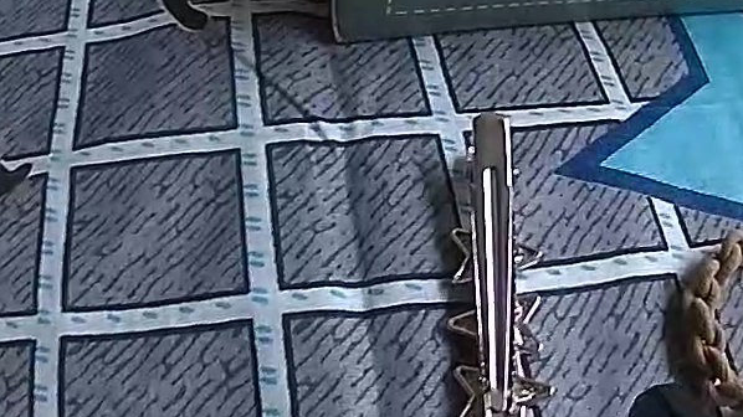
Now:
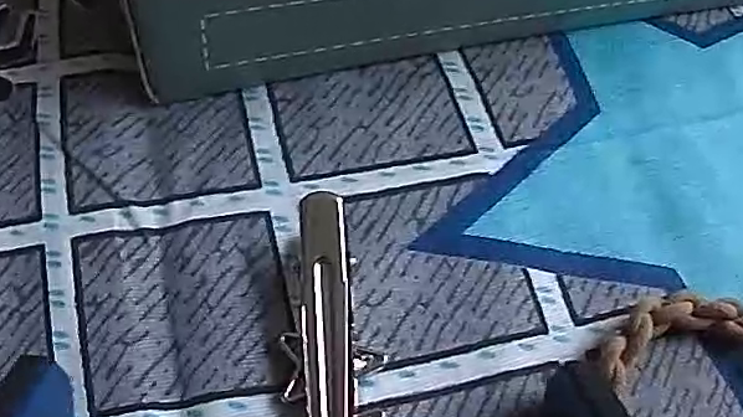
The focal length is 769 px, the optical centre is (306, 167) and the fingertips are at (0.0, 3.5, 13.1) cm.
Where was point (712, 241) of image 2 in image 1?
out of view
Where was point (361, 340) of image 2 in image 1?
[518, 240]
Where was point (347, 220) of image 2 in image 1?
[509, 142]
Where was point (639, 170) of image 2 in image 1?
[739, 130]
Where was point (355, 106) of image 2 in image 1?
[509, 57]
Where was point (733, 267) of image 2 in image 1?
out of view
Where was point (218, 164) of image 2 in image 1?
[394, 94]
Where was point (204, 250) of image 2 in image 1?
[384, 160]
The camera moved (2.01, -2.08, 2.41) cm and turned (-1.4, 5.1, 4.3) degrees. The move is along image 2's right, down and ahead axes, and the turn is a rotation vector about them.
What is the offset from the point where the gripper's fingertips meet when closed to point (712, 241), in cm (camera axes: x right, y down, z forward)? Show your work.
In image 1: out of view, so can't triangulate
Depth by eye ≈ 13.9 cm
Right of the camera ≈ 8.2 cm
Down from the camera ≈ 1.5 cm
From the fingertips = (right, down, depth) − fingertips = (8.2, 1.5, 13.9) − (0.0, 3.5, 13.1) = (8.2, -2.0, 0.8) cm
Between the fingers? no
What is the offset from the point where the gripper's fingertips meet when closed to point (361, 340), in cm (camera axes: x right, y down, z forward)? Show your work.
In image 1: (518, 240)
Lens distortion: small
Without the rotation = (518, 240) rotated by (1.4, -5.1, -4.3) degrees = (450, 207)
Parallax in y = 207 − 340 = -133 px
Pixels from centre = 207 − 167 = 40 px
Depth = (focal length × move down − pixels from centre × move ahead) / parallax = (769 × (-2.08) − 40 × 2.41) / (-133) = (-1599.52 − 96.4) / (-133) = -1695.92 / (-133) = 12.8 cm
Right of the camera = (x − centre x) × depth / focal length = (361 − 306) × 12.8 / 769 = 0.9 cm
Down from the camera = (y − centre y) × depth / focal length = (340 − 167) × 12.8 / 769 = 2.9 cm
From the fingertips = (right, down, depth) − fingertips = (0.9, 2.9, 12.8) − (0.0, 3.5, 13.1) = (0.9, -0.6, -0.3) cm
Between the fingers? yes
